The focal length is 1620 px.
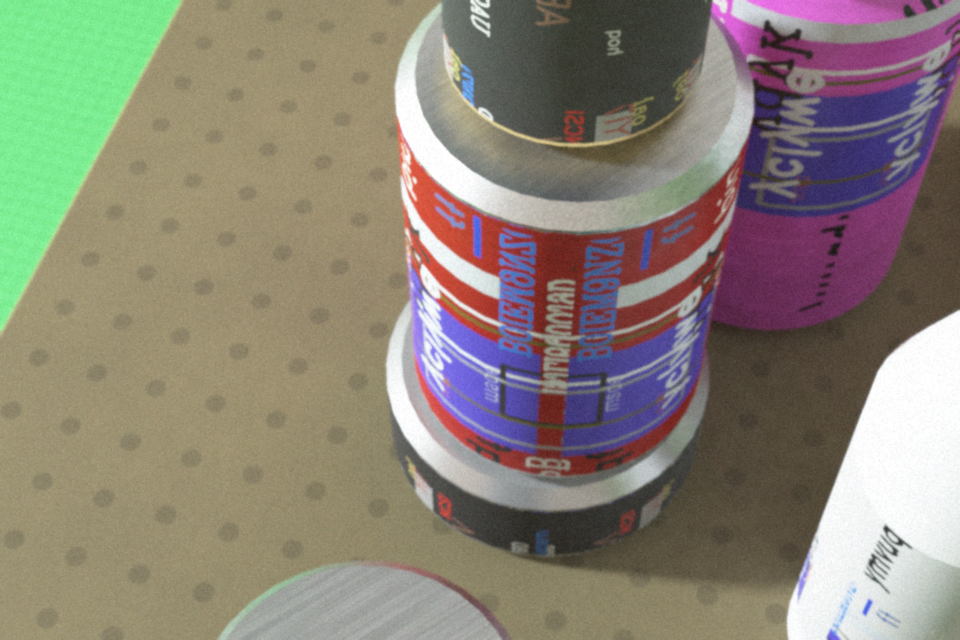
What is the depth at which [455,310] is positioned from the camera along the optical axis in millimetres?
356

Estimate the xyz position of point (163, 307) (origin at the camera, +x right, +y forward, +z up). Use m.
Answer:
(-0.093, 0.476, 0.004)

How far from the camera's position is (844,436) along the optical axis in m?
0.451

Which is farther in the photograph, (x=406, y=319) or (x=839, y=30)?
(x=406, y=319)

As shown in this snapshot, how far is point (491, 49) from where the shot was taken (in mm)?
302

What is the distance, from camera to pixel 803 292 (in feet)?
1.471

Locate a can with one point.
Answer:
(565, 266)

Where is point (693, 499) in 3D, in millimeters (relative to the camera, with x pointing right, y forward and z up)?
(58, 440, -49)

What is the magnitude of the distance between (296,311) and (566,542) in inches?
4.38

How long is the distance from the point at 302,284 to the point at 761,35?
170 millimetres

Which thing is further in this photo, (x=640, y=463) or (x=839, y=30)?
(x=640, y=463)

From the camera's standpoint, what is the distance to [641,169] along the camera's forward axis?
1.045 ft

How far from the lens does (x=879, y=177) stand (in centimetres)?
41.2

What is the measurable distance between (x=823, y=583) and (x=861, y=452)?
54mm

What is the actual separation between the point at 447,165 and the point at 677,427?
4.82 inches

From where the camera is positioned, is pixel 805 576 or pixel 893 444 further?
pixel 805 576

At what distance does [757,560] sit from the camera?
0.430 metres

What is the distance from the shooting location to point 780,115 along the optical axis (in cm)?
38.8
